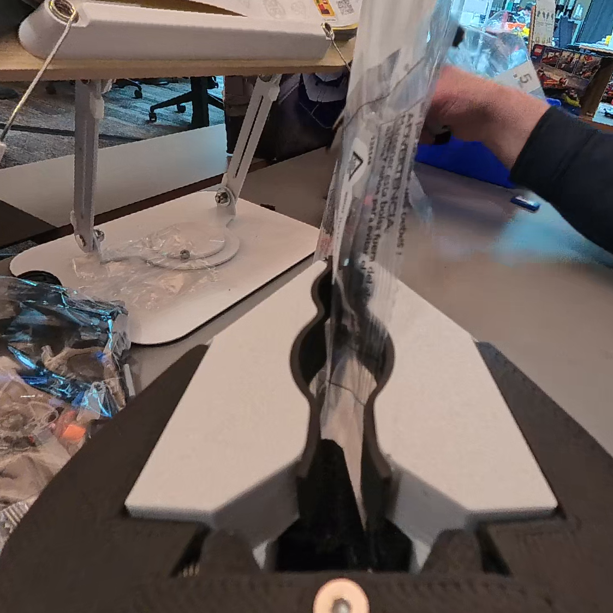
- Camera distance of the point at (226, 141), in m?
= 0.672
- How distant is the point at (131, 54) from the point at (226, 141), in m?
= 0.446
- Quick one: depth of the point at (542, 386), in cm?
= 28.8
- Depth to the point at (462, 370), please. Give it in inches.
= 3.3
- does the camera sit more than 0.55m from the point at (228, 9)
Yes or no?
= no
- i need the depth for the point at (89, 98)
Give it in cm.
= 26.5
